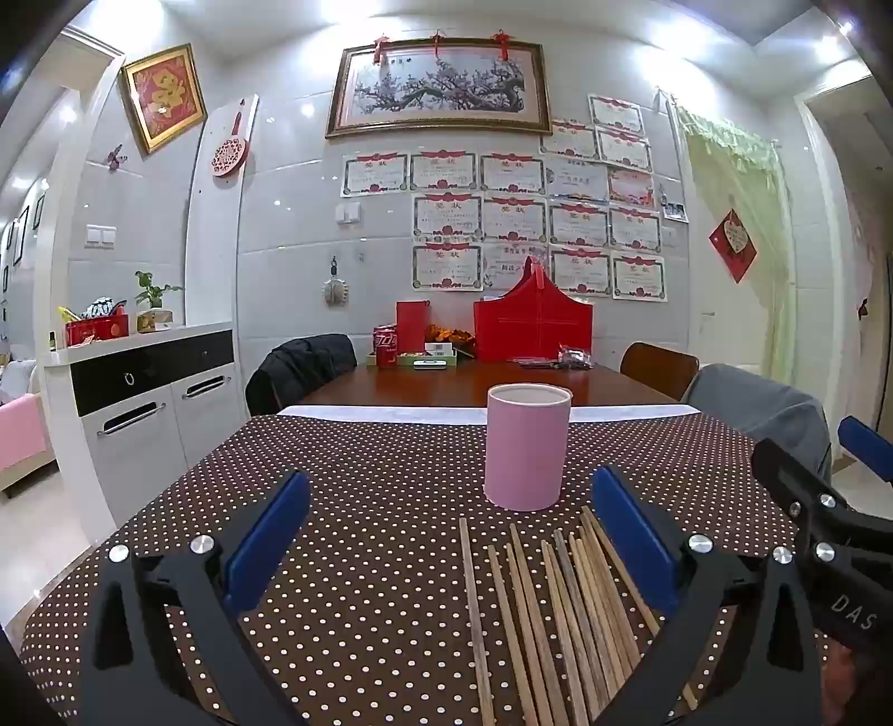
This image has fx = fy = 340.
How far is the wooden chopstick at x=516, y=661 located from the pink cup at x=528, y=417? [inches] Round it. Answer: Around 8 inches
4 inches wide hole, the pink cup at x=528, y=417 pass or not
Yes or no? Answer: Yes
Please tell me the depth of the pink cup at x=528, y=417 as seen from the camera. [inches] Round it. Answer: Around 11 inches
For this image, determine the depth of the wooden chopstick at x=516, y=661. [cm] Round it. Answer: Around 14 centimeters
